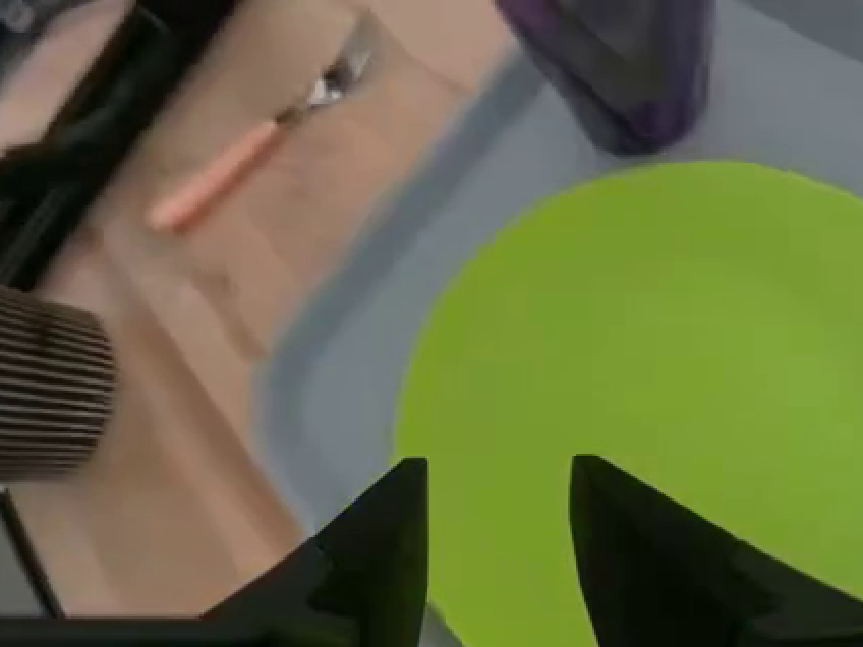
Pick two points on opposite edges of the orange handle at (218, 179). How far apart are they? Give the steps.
True size ≈ 10.9 cm
Endpoints: (155, 229), (284, 129)
Size in the image = √((284 − 155)² + (229 − 129)²) = 163 px
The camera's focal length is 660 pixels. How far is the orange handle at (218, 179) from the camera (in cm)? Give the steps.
Distance = focal length × true size / size in the image = 660 × 10.9 / 163 = 44.1 cm
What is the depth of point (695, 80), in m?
0.288
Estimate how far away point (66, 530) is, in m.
0.448
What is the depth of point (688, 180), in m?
0.280
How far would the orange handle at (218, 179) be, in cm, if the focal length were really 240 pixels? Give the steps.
Distance = focal length × true size / size in the image = 240 × 10.9 / 163 = 16.0 cm
